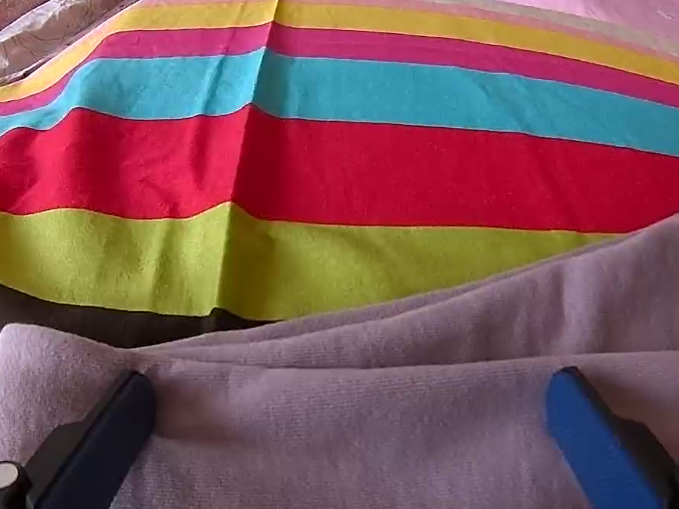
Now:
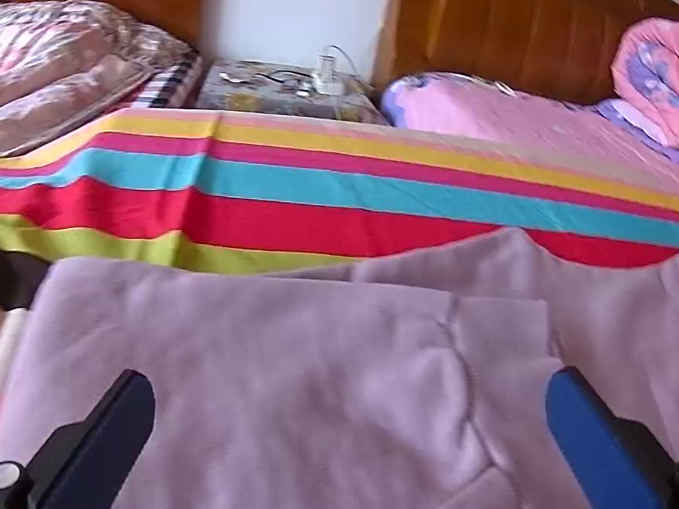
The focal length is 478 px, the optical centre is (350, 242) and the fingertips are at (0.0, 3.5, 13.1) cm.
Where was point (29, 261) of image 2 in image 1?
out of view
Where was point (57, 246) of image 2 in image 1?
[27, 249]
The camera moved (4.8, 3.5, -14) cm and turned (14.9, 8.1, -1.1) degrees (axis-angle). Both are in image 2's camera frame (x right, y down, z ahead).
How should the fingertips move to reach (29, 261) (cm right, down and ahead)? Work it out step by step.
In image 1: out of view, so can't triangulate
Estimated depth ≈ 24.0 cm
Right of the camera ≈ -19.3 cm
Down from the camera ≈ 1.1 cm
From the fingertips = (right, down, depth) - fingertips = (-19.3, 1.1, 24.0) - (0.0, 3.5, 13.1) = (-19.3, -2.4, 10.9) cm
Between the fingers? no
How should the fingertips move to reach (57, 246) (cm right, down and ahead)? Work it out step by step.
In image 1: (27, 249)
Lens distortion: significant, but it mostly cancels in the depth
With the camera's turn undone = (27, 249) rotated by (-14.9, -8.1, 1.1) degrees = (-100, 378)
Shift in x = -100 - 57 = -157 px
Pixels from centre = -100 - 350 = -450 px
Depth = (focal length · move right - pixels from centre · move ahead) / shift = (478 · 4.8 - (-450) · (-14)) / (-157) = (2294.4 - 6300) / (-157) = -4005.6 / (-157) = 25.5 cm
Right of the camera ≈ -18.1 cm
Down from the camera ≈ 0.2 cm
From the fingertips = (right, down, depth) - fingertips = (-18.1, 0.2, 25.5) - (0.0, 3.5, 13.1) = (-18.1, -3.3, 12.4) cm
Between the fingers? no
